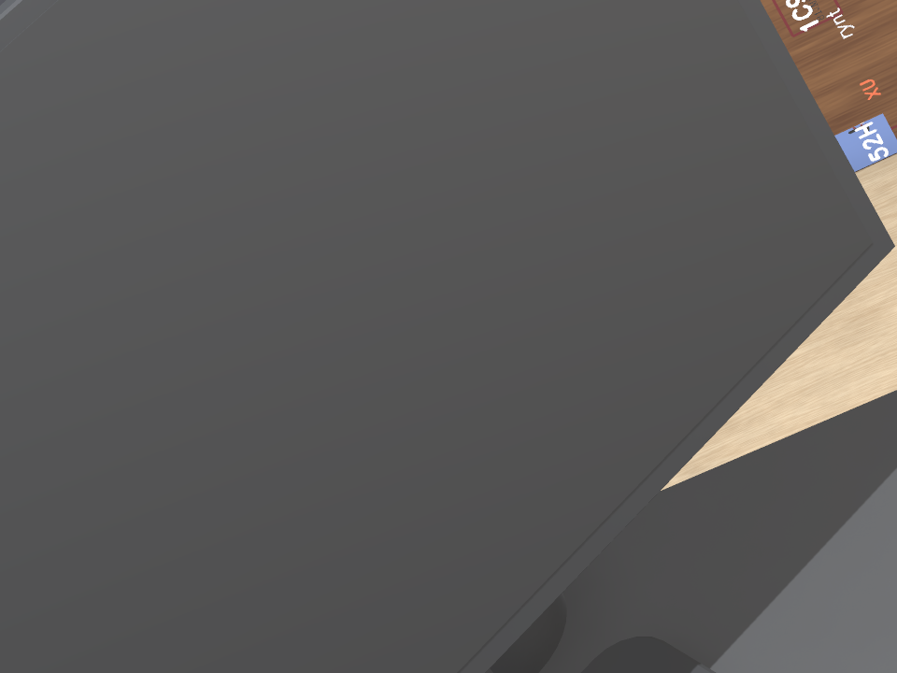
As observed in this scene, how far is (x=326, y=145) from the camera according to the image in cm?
86.6

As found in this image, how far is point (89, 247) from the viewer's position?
2.709ft

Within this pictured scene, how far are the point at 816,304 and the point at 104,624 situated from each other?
1.102 feet

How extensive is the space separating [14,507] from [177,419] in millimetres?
67

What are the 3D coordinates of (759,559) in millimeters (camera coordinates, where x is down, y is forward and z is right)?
(104, 1127, 145)

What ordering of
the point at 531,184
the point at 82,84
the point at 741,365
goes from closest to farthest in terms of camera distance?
the point at 82,84
the point at 531,184
the point at 741,365

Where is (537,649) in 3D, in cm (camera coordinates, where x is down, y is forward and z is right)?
(14.8, 114.5, 4.2)

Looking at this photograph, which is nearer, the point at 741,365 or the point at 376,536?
the point at 376,536

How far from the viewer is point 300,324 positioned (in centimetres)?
88.0

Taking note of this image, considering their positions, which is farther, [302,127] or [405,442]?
[405,442]

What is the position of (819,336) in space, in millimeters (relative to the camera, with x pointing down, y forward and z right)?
(0, 2359, 363)

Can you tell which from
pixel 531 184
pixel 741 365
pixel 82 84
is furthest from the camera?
pixel 741 365

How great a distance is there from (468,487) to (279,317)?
11.7 centimetres

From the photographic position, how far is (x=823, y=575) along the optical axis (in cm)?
109.8

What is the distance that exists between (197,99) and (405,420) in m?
0.158

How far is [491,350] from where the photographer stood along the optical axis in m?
0.930

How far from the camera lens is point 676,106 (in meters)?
0.947

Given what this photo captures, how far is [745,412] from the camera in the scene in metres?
2.334

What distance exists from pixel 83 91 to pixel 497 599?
0.925ft

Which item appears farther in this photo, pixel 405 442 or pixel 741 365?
pixel 741 365

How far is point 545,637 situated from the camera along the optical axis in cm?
114.8

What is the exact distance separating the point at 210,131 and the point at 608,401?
8.61 inches

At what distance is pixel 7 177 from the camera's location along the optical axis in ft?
2.633
